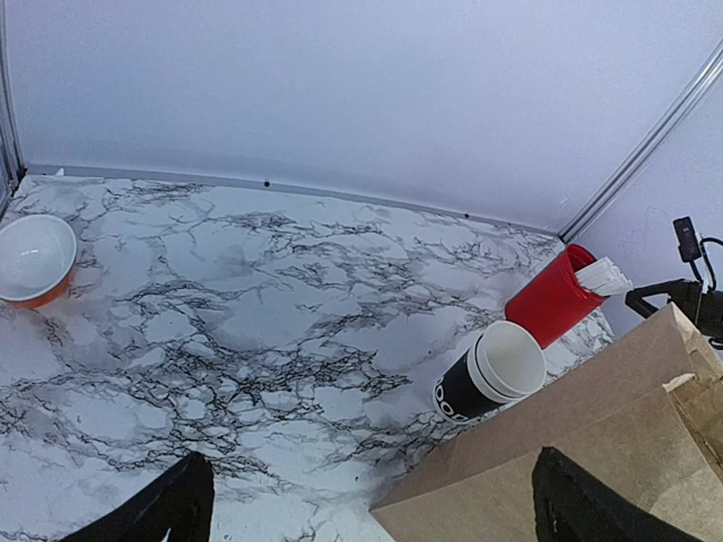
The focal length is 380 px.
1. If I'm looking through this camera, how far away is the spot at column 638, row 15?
Looks like 43.9 cm.
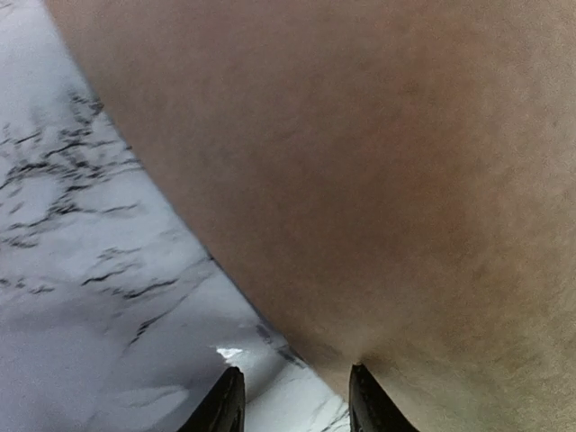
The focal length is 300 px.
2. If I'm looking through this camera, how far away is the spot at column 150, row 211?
Looks like 8.6 cm.
